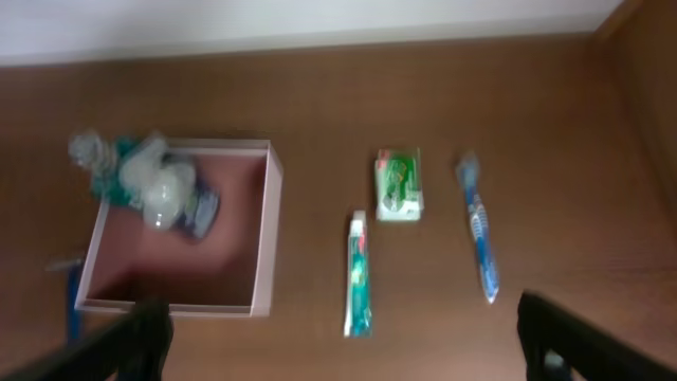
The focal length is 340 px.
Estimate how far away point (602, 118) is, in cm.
53.0
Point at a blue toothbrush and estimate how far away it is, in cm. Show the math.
Pixel: (469, 165)
Edges: (465, 157), (491, 303)
Size in the image = √((491 - 465)² + (303 - 157)²) = 148 px
Physical size ≈ 19.9 cm
Distance from the camera = focal length · physical size / size in the image = 340 · 19.9 / 148 = 45.7 cm
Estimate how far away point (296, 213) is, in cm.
48.8
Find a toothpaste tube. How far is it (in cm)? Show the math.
Pixel: (358, 302)
Edges: (357, 211), (357, 336)
Size in the image = 336 - 211 = 125 px
Physical size ≈ 16.1 cm
Distance from the camera = focal length · physical size / size in the image = 340 · 16.1 / 125 = 43.8 cm
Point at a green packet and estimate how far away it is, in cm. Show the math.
Pixel: (398, 163)
Edges: (376, 185), (420, 185)
Size in the image = 420 - 376 = 44 px
Physical size ≈ 6.1 cm
Distance from the camera = focal length · physical size / size in the image = 340 · 6.1 / 44 = 47.1 cm
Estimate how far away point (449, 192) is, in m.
0.494
